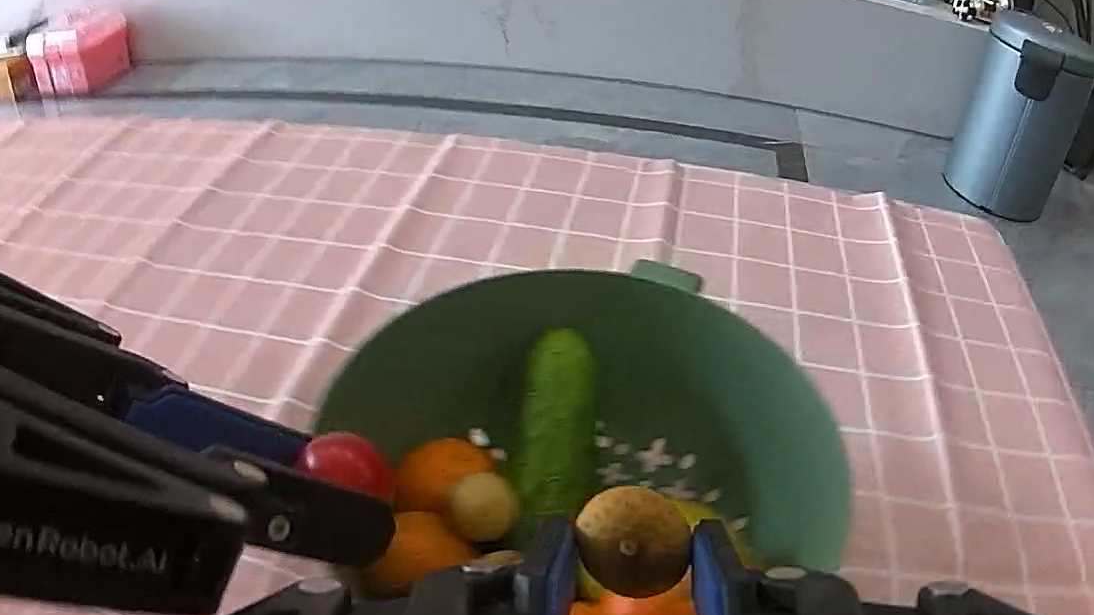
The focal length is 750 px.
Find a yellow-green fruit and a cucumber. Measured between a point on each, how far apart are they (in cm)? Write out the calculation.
Yellow-green fruit: pixel (484, 508), depth ≈ 25.1 cm
Cucumber: pixel (556, 481), depth ≈ 27.6 cm
Gap across the image ≈ 2.3 cm
Depth gap = 27.6 − 25.1 = 2.5 cm
Total distance = √(gap across the image² + depth gap²) = √(2.3² + 2.5²) = 3.4 cm
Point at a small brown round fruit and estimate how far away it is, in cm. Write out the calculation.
Location: (634, 535)
Edge pixels: (633, 487), (633, 596)
Size in the image = 596 − 487 = 109 px
Physical size ≈ 2.0 cm
Distance = focal length × physical size / size in the image = 750 × 2.0 / 109 = 13.8 cm
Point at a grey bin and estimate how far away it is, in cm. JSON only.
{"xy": [1039, 70], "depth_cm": 116.1}
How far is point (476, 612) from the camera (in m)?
0.09
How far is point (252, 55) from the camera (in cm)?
162.4
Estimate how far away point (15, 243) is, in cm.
42.3
